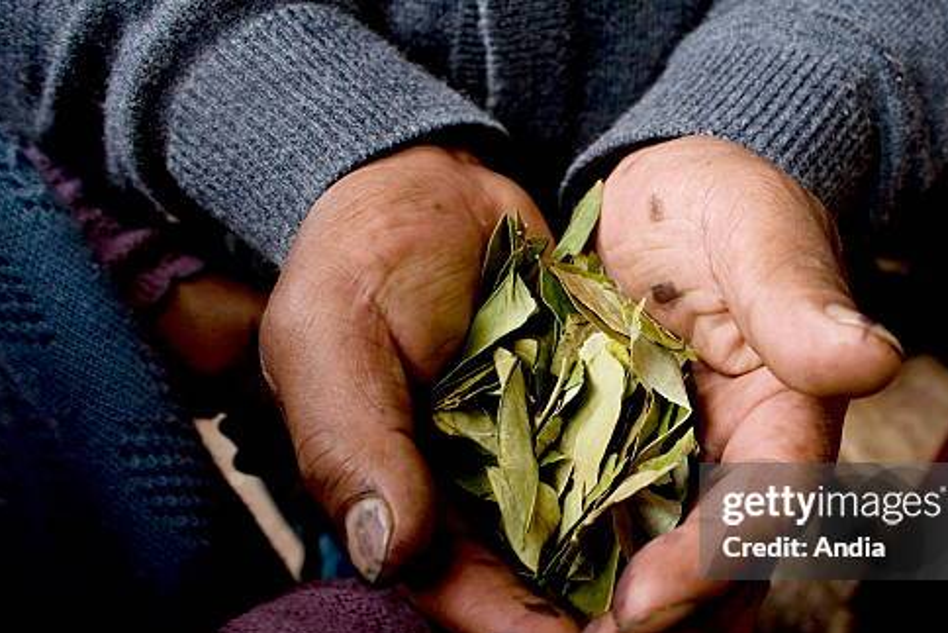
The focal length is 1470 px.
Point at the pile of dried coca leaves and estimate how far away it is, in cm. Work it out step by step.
Pixel: (565, 412)
Endpoints: (514, 216), (592, 612)
Span in the image = √((592 − 514)² + (612 − 216)²) = 404 px
Actual span ≈ 11.0 cm
Distance = focal length × actual span / span in the image = 1470 × 11.0 / 404 = 40.0 cm
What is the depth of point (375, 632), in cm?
36.4
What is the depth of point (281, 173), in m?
0.429
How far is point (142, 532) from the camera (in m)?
0.341
